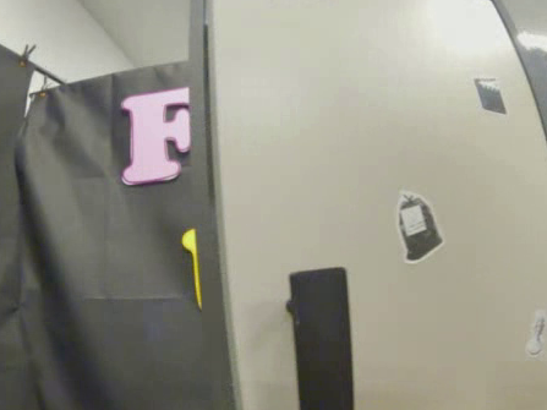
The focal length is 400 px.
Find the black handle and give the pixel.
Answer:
(321, 376)

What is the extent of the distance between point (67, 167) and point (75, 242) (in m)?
0.277

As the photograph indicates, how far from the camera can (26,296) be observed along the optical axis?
0.922m

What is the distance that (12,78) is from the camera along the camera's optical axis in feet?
3.457

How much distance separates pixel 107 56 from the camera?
2.465m

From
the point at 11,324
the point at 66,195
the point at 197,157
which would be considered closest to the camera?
the point at 197,157

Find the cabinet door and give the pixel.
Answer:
(383,263)

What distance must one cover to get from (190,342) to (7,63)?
118.3 centimetres

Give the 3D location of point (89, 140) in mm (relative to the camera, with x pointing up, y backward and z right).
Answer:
(237, -1124, -576)

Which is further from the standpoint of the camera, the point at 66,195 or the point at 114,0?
the point at 114,0

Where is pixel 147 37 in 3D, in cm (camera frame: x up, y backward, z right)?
(149.1, -268.2, -96.2)

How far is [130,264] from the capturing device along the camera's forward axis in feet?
3.310

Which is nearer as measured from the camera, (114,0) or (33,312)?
(33,312)

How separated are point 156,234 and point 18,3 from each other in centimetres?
166.3

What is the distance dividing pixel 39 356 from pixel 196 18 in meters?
1.031

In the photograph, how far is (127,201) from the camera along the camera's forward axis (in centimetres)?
107.5

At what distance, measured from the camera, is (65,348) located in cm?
91.3

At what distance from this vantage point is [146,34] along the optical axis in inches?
103.93

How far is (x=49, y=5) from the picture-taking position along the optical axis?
1732 millimetres
